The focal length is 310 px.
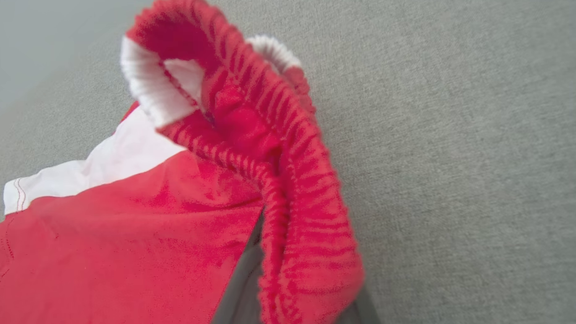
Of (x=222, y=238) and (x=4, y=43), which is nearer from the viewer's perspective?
(x=222, y=238)

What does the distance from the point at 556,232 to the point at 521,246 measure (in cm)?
1.2

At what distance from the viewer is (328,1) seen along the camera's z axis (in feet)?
0.613

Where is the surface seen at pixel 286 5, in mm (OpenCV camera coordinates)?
(-1, -108, 206)

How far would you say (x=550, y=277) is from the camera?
0.099 metres

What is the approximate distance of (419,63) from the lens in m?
0.143

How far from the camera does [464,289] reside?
0.358 ft

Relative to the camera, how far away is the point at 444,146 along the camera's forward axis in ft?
0.413

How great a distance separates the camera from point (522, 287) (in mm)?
102

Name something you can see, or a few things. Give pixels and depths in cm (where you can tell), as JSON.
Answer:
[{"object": "ribbed elastic waistband", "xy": [279, 169]}, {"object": "shorts", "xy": [113, 269], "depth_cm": 17.3}]

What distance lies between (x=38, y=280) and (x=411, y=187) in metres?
0.240

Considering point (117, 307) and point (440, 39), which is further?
point (117, 307)

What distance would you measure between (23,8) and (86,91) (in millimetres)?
479

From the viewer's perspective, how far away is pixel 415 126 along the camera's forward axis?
13.4cm

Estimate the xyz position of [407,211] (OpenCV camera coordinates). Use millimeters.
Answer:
(49, 20, 125)

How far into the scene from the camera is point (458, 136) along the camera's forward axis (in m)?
0.125

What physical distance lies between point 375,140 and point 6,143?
1.514ft

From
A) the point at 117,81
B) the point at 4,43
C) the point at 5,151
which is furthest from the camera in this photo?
the point at 4,43
